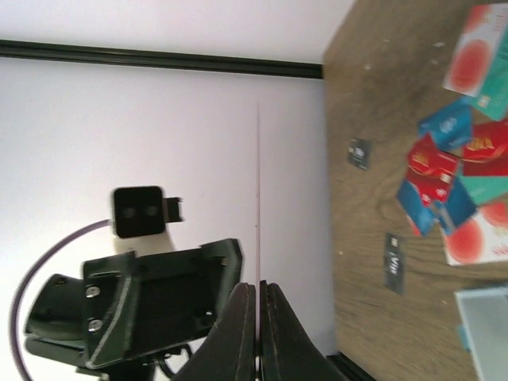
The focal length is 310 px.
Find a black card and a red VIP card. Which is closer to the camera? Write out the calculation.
Black card: at (394, 250), depth ≈ 46.7 cm
Red VIP card: at (486, 154), depth ≈ 31.0 cm
Compare the depths: 31.0 < 46.7
Answer: red VIP card
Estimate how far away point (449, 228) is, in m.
0.356
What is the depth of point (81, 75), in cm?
76.8
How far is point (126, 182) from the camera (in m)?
0.742
